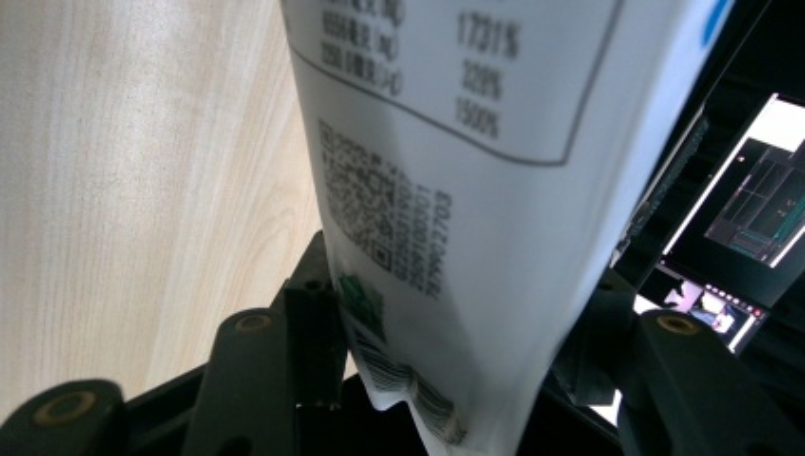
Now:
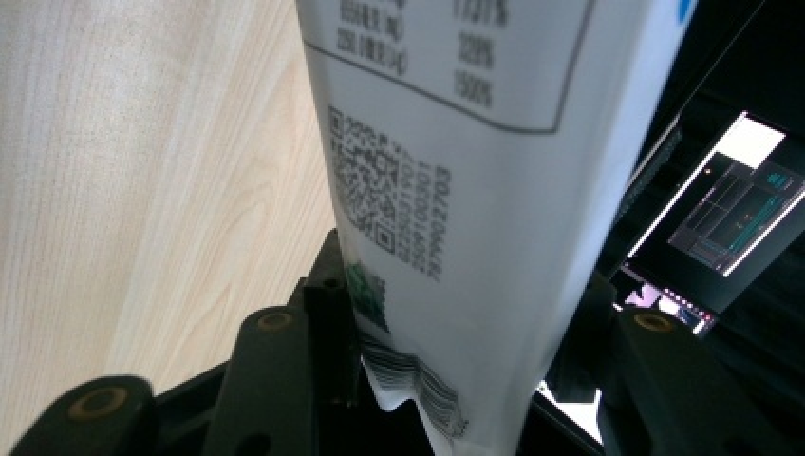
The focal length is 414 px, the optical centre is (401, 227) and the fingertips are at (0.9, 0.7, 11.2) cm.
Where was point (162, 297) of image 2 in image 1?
[192, 331]
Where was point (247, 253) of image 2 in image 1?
[273, 282]
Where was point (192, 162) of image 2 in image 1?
[213, 194]
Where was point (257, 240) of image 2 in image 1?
[282, 268]
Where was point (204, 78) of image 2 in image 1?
[219, 110]
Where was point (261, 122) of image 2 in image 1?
[279, 149]
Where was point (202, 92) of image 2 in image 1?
[218, 123]
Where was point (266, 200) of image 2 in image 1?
[289, 226]
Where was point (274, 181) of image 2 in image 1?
[296, 206]
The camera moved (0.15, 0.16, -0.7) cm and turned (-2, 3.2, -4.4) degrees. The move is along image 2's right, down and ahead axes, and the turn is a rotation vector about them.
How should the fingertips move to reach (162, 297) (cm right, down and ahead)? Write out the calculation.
Match in image 1: (192, 331)
Lens distortion: small
Corrected for the turn = (192, 331) rotated by (2, -3.2, 4.4) degrees = (157, 301)
Disparity in x = 157 - 162 = -5 px, too small to triangulate
Depth ~ 24.6 cm
Right of the camera = (x - centre x) * depth / focal length = (162 - 401) * 24.6 / 414 = -14.2 cm
Down from the camera = (y - centre y) * depth / focal length = (297 - 227) * 24.6 / 414 = 4.2 cm
Offset = (right, down, depth) - fingertips = (-14.2, 4.2, 24.6) - (0.9, 0.7, 11.2) = (-15.1, 3.5, 13.4) cm
If I closed now, would that point be between the fingertips? no
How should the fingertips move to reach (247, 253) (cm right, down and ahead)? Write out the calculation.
Match in image 1: (273, 282)
Lens distortion: small
Corrected for the turn = (273, 282) rotated by (2, -3.2, 4.4) degrees = (244, 257)
Disparity in y = 257 - 253 = 4 px, too small to triangulate
Depth ~ 28.2 cm
Right of the camera = (x - centre x) * depth / focal length = (247 - 401) * 28.2 / 414 = -10.5 cm
Down from the camera = (y - centre y) * depth / focal length = (253 - 227) * 28.2 / 414 = 1.8 cm
Offset = (right, down, depth) - fingertips = (-10.5, 1.8, 28.2) - (0.9, 0.7, 11.2) = (-11.4, 1.1, 17.0) cm
If I closed now, would that point be between the fingertips? no
